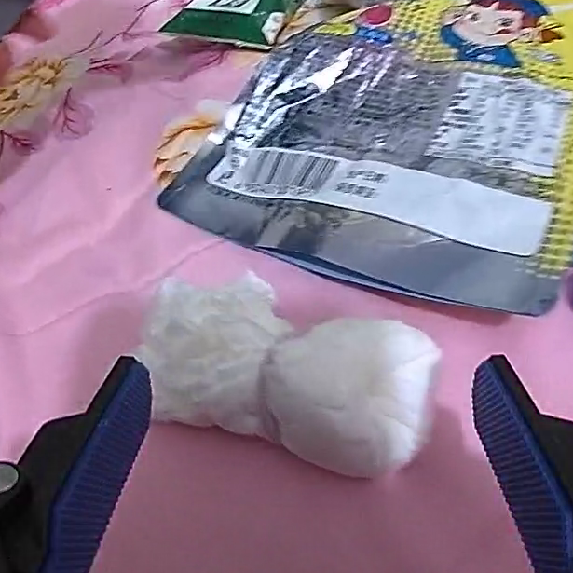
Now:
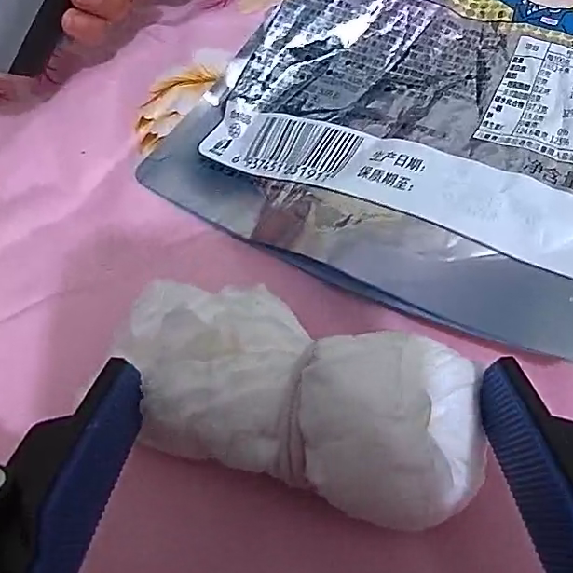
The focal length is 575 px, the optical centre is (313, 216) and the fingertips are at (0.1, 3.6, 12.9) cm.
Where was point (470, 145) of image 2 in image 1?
[422, 160]
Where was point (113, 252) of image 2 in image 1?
[142, 263]
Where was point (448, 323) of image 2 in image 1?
[408, 293]
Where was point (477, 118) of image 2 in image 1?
[428, 140]
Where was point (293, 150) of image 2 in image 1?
[283, 175]
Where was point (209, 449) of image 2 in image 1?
[212, 420]
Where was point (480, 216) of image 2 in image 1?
[431, 213]
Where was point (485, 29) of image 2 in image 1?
[434, 68]
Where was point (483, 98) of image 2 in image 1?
[432, 123]
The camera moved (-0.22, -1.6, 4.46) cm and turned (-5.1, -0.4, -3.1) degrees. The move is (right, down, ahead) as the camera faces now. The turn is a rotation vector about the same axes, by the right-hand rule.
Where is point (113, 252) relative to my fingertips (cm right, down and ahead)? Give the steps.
In image 1: (142, 263)
Lens distortion: small
Without the rotation = (142, 263) rotated by (5.1, 0.4, 3.1) degrees = (146, 203)
Parallax in y = 203 − 252 = -49 px
Pixels from centre = 203 − 216 = -13 px
Depth = (focal length × move down − pixels from centre × move ahead) ÷ parallax = (575 × (-1.6) − (-13) × 4.46) ÷ (-49) = (-920 − (-57.98)) ÷ (-49) = -862.02 ÷ (-49) = 17.6 cm
Right of the camera ≈ -6.4 cm
Down from the camera ≈ 1.2 cm
Offset = (right, down, depth) − fingertips = (-6.4, 1.2, 17.6) − (0.1, 3.6, 12.9) = (-6.5, -2.4, 4.7) cm
Is that point where the fingertips would close? no
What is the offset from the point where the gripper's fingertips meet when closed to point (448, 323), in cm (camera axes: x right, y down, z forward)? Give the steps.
In image 1: (408, 293)
Lens distortion: small
Without the rotation = (408, 293) rotated by (5.1, 0.4, 3.1) degrees = (408, 247)
Parallax in y = 247 − 323 = -76 px
Pixels from centre = 247 − 216 = 31 px
Depth = (focal length × move down − pixels from centre × move ahead) ÷ parallax = (575 × (-1.6) − 31 × 4.46) ÷ (-76) = (-920 − 138.26) ÷ (-76) = -1058.26 ÷ (-76) = 13.9 cm
Right of the camera ≈ 3.4 cm
Down from the camera ≈ 2.7 cm
Offset = (right, down, depth) − fingertips = (3.4, 2.7, 13.9) − (0.1, 3.6, 12.9) = (3.3, -0.9, 1.0) cm
Is that point where the fingertips would close? maybe
